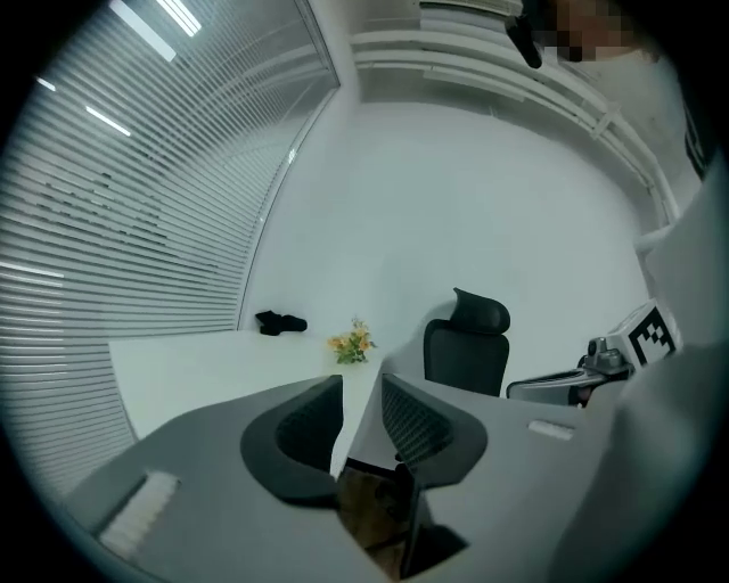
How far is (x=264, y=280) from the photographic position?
0.751 m

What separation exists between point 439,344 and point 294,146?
1137 millimetres

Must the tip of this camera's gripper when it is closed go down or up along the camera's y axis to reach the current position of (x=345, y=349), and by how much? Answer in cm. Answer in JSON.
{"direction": "down", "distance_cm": 17.0}

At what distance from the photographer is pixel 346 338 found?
0.650m

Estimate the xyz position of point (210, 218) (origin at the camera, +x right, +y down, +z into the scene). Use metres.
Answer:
(-0.528, -0.251, 0.447)

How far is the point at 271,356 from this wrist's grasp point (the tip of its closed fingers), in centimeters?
55.2

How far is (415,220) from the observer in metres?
0.848

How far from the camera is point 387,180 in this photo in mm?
894

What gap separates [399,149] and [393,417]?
1.285 metres

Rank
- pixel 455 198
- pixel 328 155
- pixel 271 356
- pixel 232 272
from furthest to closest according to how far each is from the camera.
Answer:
1. pixel 328 155
2. pixel 455 198
3. pixel 232 272
4. pixel 271 356

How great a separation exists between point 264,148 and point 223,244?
1.480ft

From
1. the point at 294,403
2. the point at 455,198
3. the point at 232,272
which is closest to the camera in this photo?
the point at 294,403

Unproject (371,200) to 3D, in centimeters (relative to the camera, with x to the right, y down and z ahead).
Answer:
(4.4, -50.7, 90.0)

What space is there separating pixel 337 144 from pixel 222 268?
1083mm

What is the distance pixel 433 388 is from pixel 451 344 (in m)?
0.616

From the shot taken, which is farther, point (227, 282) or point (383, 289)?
point (383, 289)

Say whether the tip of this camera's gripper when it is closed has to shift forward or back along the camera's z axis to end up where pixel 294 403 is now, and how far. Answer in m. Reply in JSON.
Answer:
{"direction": "back", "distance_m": 0.042}

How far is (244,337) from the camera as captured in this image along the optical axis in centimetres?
59.8

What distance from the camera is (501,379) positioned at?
647mm

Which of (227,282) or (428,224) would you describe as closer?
(227,282)

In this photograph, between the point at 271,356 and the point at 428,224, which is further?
the point at 428,224

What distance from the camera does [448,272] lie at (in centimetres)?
79.8

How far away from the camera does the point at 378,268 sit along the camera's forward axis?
0.863 m

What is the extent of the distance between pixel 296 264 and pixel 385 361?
28.27 inches

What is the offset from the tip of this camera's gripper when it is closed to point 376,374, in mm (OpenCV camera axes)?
(39, 262, 503)

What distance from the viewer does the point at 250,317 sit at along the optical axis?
701 millimetres

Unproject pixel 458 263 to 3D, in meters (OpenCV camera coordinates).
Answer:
(0.471, -0.137, 0.791)
